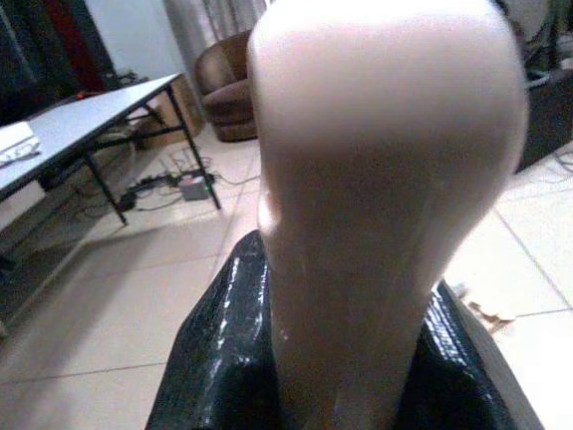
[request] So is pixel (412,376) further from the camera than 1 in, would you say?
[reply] Yes.
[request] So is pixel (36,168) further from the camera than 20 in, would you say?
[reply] Yes.
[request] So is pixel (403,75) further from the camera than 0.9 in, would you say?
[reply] Yes.
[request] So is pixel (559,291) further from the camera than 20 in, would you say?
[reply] Yes.
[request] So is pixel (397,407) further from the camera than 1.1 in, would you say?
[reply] Yes.
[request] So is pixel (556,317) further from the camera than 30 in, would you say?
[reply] Yes.
